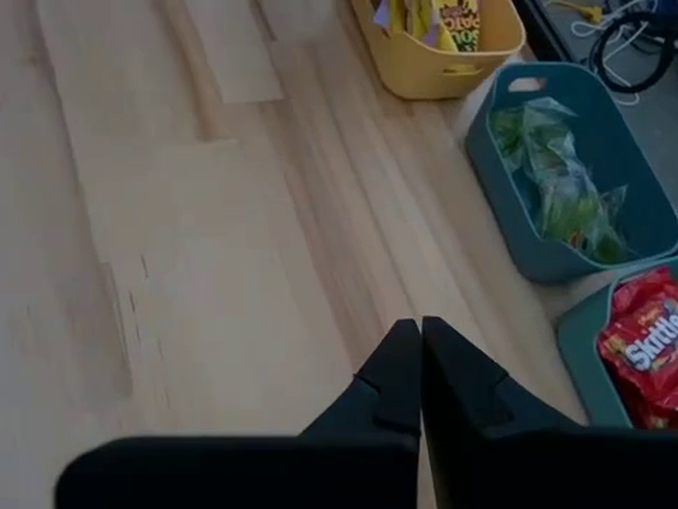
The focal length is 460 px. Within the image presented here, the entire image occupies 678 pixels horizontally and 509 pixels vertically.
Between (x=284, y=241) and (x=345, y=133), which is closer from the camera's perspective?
(x=284, y=241)

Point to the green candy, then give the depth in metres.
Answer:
[560,184], 0.305 metres

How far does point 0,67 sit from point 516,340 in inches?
14.06

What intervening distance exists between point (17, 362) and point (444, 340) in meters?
0.221

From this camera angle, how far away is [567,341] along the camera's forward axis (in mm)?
284

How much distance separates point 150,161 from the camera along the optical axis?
28.0 centimetres

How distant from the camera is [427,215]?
31.5 centimetres

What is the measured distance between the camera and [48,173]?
0.262m

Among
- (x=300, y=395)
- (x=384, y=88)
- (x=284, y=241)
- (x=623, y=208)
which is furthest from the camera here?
(x=384, y=88)

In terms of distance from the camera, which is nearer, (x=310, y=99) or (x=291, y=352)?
(x=291, y=352)

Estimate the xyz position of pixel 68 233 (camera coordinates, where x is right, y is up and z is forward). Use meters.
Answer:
(-0.144, 0.011, 0.252)

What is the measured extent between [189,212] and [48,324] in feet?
0.299

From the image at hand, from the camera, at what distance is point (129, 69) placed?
301 millimetres

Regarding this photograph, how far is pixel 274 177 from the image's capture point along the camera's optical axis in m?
0.297

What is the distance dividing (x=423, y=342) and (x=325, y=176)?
0.231 meters

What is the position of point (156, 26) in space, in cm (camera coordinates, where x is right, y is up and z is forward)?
(-12.5, 15.6, 31.9)

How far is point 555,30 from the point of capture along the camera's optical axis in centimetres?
40.8

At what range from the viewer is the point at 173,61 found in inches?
12.27
